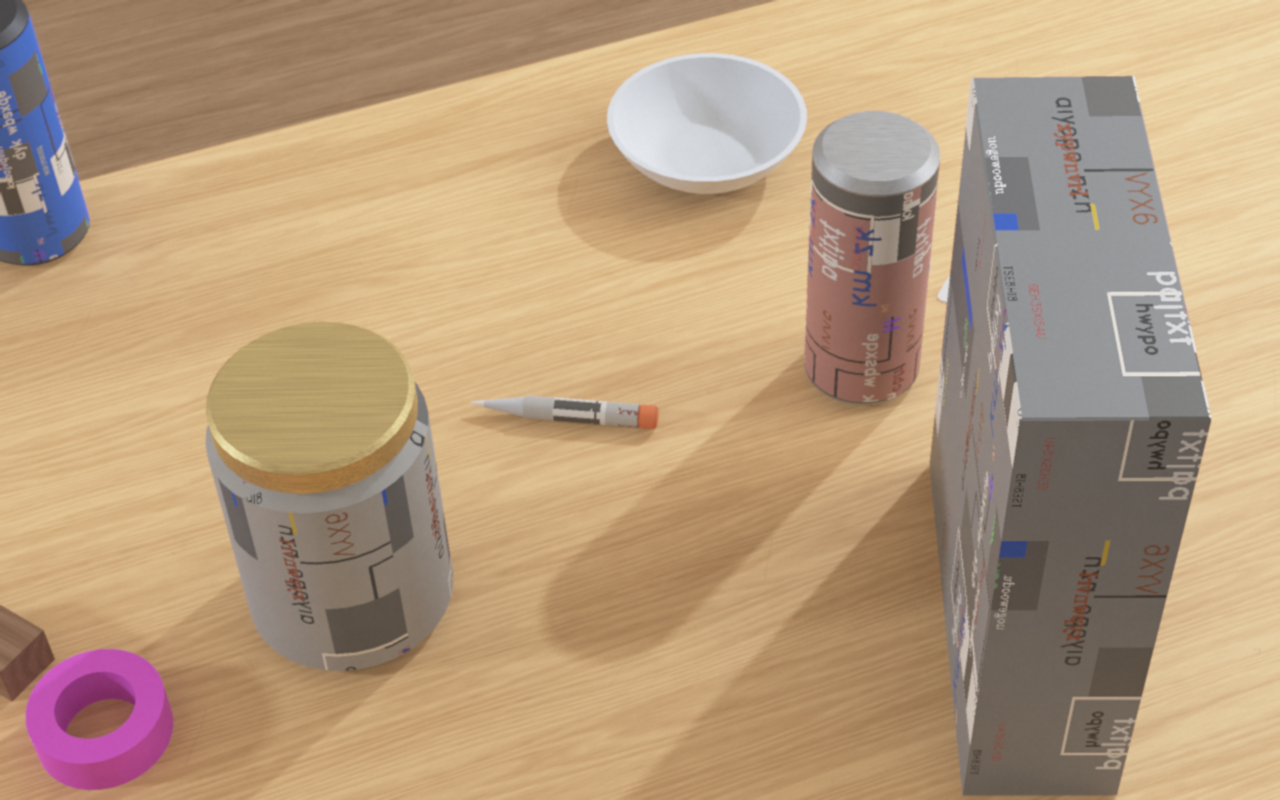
**Question:** How far off is the jar at (x=330, y=494) from whoever took this picture in meters?
**Answer:** 0.780 metres.

**Question:** Which object has the greater depth, the can at (x=869, y=255) or the box at (x=1059, y=433)?
**Answer:** The can.

**Question:** Distance between the can at (x=869, y=255) and the box at (x=1059, y=433) please
Report lengths in meters.
**Answer:** 0.236 metres.

**Question:** Not the pixel distance, the real one: how far is the jar at (x=330, y=494) from the surface at (x=417, y=778) in meters?
**Answer:** 0.125 metres.

**Question:** In this image, is the surface at (x=938, y=222) over 0.5 metres away from the camera? Write 1 for yes and 0 for no.
**Answer:** 1

**Question:** Work out how far the surface at (x=873, y=331) is from the camera's viewpoint. Report lengths in meters.
**Answer:** 0.911 metres.

